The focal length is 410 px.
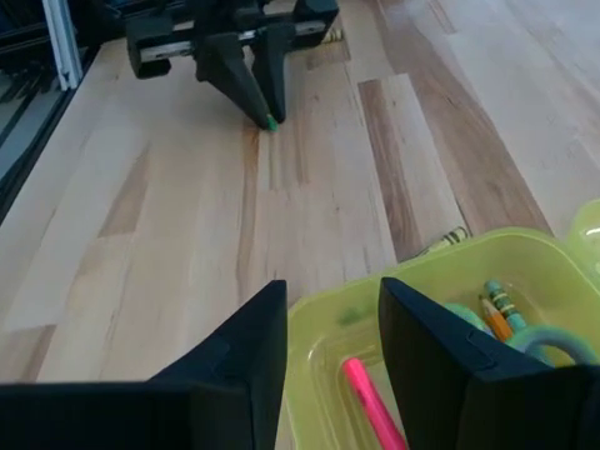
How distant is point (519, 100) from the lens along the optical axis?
30.1cm

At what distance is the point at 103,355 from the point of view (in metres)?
0.236

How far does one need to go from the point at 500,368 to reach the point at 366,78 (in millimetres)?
336

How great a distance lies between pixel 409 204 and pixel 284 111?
0.147 meters

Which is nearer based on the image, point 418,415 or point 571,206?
point 418,415

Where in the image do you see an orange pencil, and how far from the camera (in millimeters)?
(495, 318), 196 millimeters

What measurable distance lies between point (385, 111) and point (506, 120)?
8.7 cm

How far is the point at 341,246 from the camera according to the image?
0.250 m

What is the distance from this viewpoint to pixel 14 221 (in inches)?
13.02

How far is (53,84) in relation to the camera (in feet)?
1.584

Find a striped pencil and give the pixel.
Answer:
(450, 238)

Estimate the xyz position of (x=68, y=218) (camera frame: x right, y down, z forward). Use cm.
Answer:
(-18.7, -0.6, 32.1)

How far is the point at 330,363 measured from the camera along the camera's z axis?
0.206 metres

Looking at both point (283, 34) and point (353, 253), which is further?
point (283, 34)

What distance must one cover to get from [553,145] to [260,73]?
0.784 ft

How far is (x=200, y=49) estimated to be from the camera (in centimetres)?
32.9

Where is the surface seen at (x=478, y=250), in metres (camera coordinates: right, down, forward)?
(0.086, 0.012, 0.198)

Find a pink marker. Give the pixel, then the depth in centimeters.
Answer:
[366, 406], 18.3 centimeters

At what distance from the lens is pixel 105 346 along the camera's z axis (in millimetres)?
239

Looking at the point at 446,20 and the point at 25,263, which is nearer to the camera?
the point at 25,263
